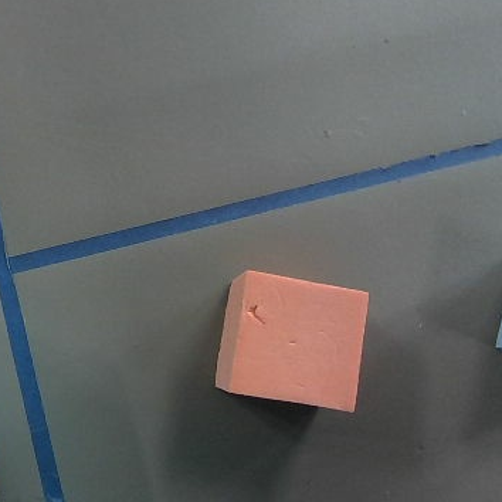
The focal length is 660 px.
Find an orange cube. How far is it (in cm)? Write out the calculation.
Pixel: (292, 338)
Opposite edges: (283, 401), (302, 282)
Size in the image = sqrt((302 - 283)**2 + (401 - 282)**2) = 121 px
Real size ~ 5.9 cm
Distance from the camera = focal length * real size / size in the image = 660 * 5.9 / 121 = 32.2 cm
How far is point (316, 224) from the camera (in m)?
0.394
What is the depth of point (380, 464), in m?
0.378
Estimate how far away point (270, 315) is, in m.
0.326
